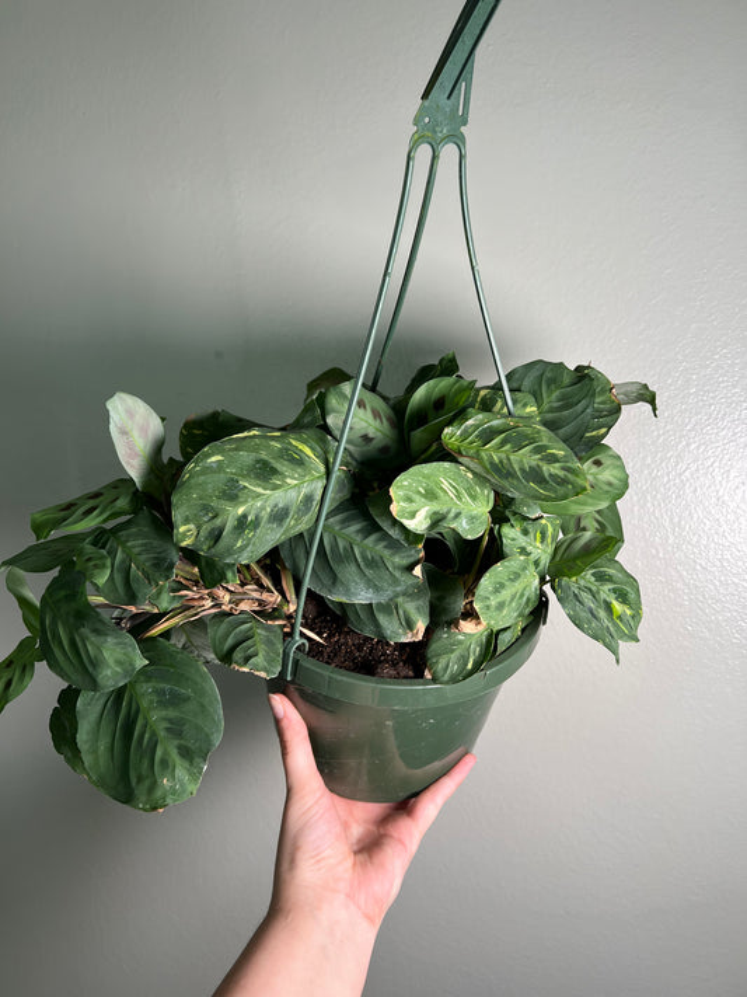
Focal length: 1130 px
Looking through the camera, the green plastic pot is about 66.1 centimeters away.
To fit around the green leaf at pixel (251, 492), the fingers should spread 5.9 centimeters.
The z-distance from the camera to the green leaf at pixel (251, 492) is 57.3 centimeters.
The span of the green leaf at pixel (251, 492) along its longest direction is 9.3 centimeters.
